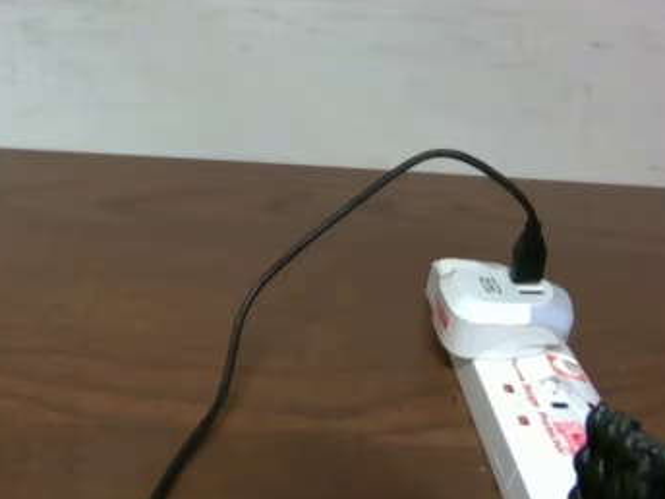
What's the depth to the white adapter at pixel (491, 296)? 33.8 centimetres.
Is the charger at pixel (227, 354) still farther away than 38 centimetres along the line the tool tip is pointing? No.
Need to know: does aligning with the white adapter at pixel (491, 296) require a leftward move of the jaws? No.
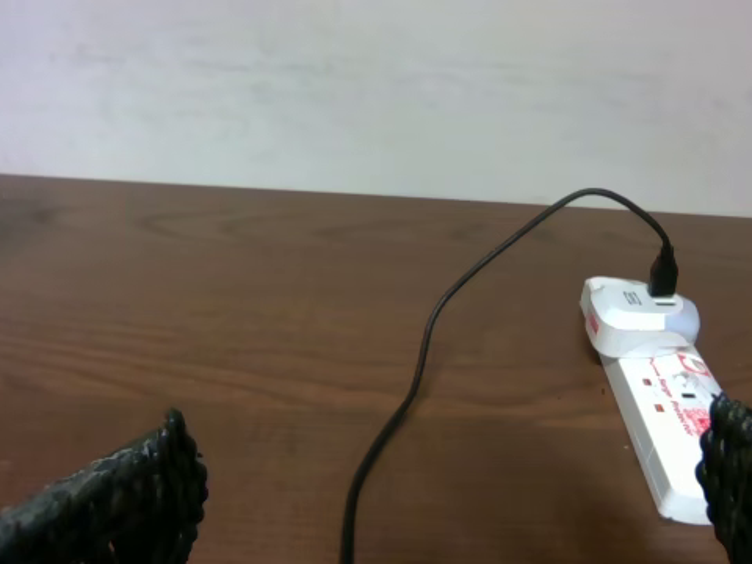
What's the depth to the socket at pixel (657, 411)? 29.7 centimetres.
Need to know: does aligning with the socket at pixel (657, 411) require a leftward move of the jaws? No.
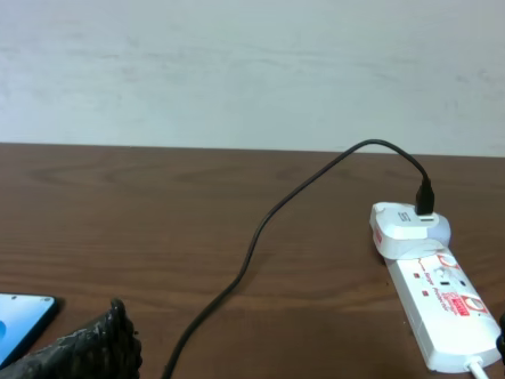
What's the depth to the strip? 30.7 centimetres.
Need to know: does aligning with the strip require a leftward move of the jaws? No.
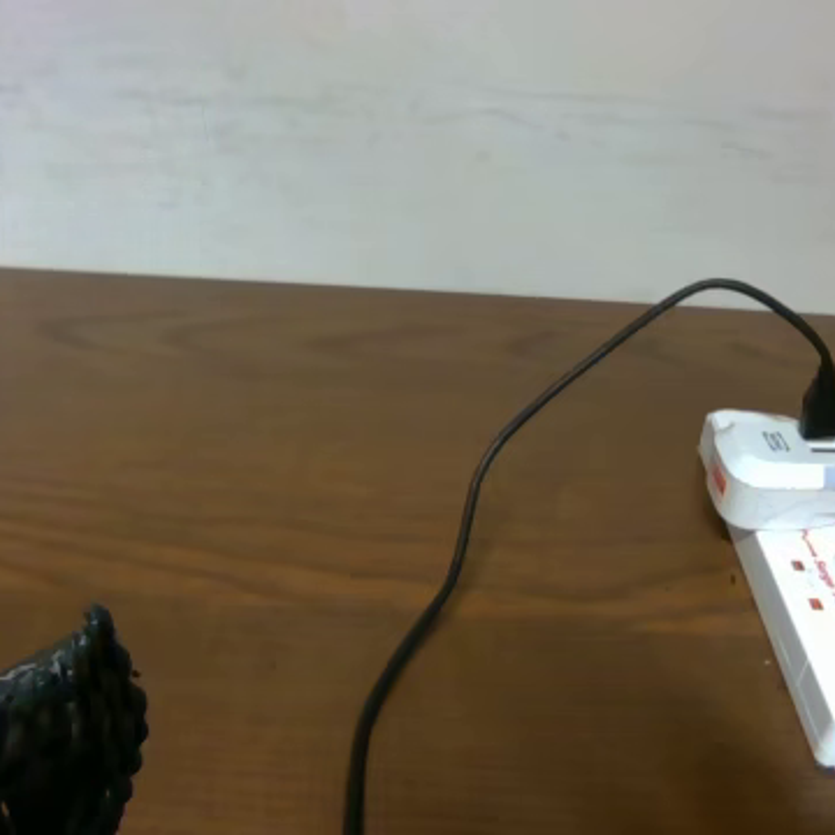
What's the depth to the white adapter at pixel (766, 455)? 33.8 centimetres.
Need to know: does aligning with the white adapter at pixel (766, 455) require a leftward move of the jaws? No.
